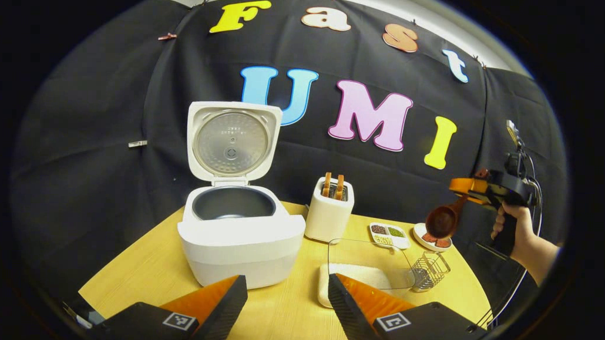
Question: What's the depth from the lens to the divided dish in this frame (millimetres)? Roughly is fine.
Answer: ~623 millimetres.

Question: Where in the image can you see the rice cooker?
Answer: (241, 244)

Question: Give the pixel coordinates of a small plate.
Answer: (418, 234)

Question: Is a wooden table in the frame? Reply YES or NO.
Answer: YES.

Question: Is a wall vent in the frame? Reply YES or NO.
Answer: NO.

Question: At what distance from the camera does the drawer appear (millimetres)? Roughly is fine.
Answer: No drawer visible.

